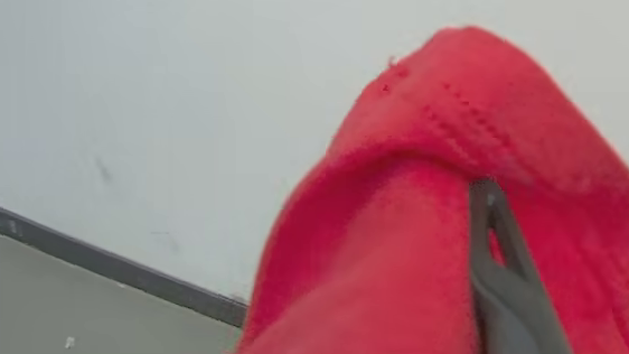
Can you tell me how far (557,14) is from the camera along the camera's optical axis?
0.421 m

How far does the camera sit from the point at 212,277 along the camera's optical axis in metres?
0.612

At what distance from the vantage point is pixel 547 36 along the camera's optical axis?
42.8cm

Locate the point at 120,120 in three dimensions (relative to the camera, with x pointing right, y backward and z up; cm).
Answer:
(-18.7, -60.6, 5.4)

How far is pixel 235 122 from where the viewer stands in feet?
1.833

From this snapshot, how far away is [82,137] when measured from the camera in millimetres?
627

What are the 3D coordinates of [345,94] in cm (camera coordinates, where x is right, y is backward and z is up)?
(2.9, -50.6, 7.3)

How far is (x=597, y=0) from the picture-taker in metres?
0.407

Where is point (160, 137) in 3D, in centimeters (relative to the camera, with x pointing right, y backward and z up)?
(-14.7, -59.3, 3.7)

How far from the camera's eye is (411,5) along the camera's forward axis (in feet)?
1.528

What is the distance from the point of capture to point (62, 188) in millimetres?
652

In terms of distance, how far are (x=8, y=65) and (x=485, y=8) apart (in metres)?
0.482

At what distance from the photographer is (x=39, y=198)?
667 millimetres
